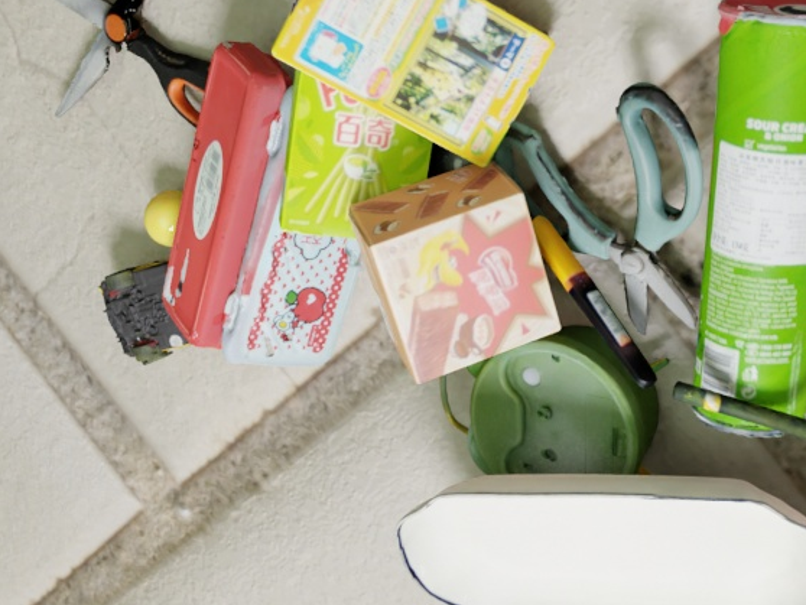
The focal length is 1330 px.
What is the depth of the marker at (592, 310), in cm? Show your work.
Opposite edges: (532, 219), (652, 386)
Real size across the line of sight ≈ 12.3 cm
Size in the image = √((652 - 532)² + (386 - 219)²) = 206 px
Depth = focal length × real size / size in the image = 1330 × 12.3 / 206 = 79.4 cm
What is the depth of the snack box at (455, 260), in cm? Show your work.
Opposite edges: (428, 178), (493, 357)
Real size across the line of sight ≈ 11.4 cm
Size in the image = √((493 - 428)² + (357 - 178)²) = 190 px
Depth = focal length × real size / size in the image = 1330 × 11.4 / 190 = 79.8 cm
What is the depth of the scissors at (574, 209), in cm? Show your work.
Opposite edges: (525, 123), (692, 328)
Real size across the line of sight ≈ 15.3 cm
Size in the image = √((692 - 525)² + (328 - 123)²) = 264 px
Depth = focal length × real size / size in the image = 1330 × 15.3 / 264 = 77.1 cm
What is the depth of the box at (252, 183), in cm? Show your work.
Opposite edges: (287, 72), (233, 362)
Real size across the line of sight ≈ 19.5 cm
Size in the image = √((287 - 233)² + (362 - 72)²) = 295 px
Depth = focal length × real size / size in the image = 1330 × 19.5 / 295 = 87.9 cm
